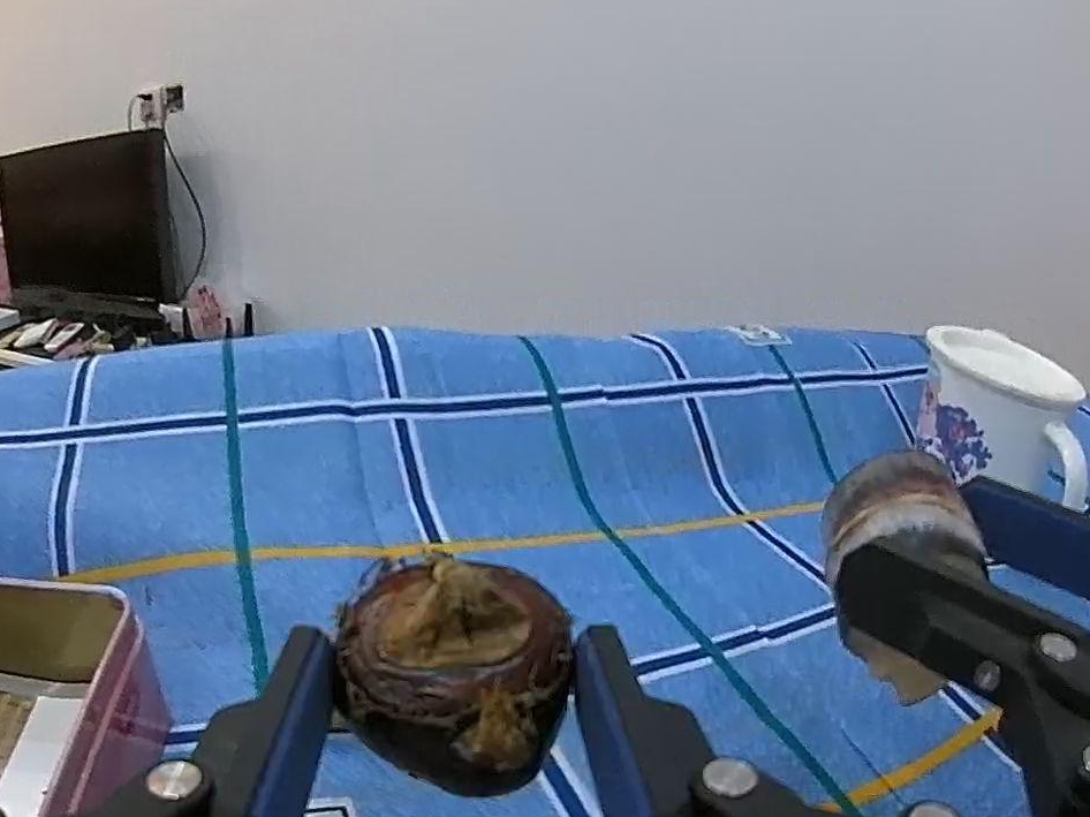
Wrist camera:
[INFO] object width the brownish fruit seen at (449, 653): 3.8 centimeters
